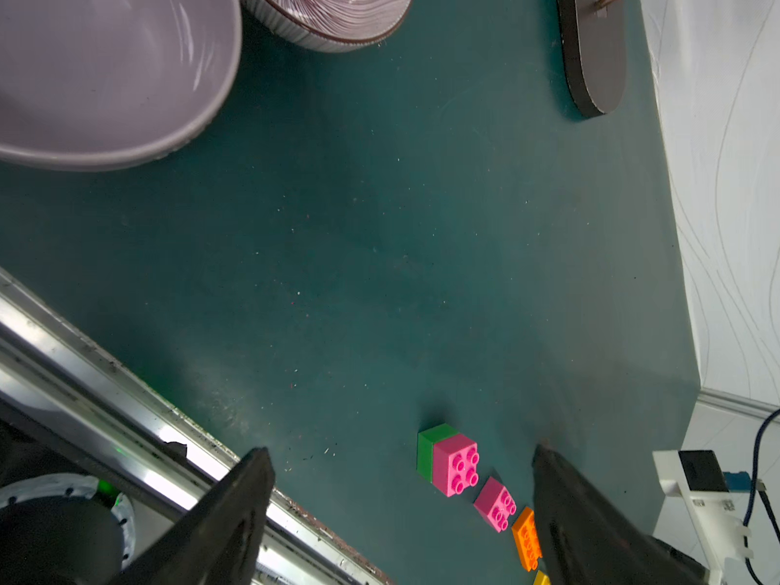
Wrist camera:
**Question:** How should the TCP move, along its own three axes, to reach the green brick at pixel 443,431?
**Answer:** Right by 1.3 inches, down by 5.7 inches, forward by 5.3 inches

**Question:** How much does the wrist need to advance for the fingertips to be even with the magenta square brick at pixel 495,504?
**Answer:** 5.2 inches

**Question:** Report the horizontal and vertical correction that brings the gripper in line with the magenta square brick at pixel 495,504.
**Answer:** Right by 3.5 inches, down by 9.4 inches

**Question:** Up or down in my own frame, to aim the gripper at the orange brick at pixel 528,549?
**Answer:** Down

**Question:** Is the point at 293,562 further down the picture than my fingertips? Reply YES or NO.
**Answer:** YES

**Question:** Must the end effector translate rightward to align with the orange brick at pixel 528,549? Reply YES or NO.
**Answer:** YES

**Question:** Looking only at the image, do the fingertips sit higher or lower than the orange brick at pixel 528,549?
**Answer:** Higher

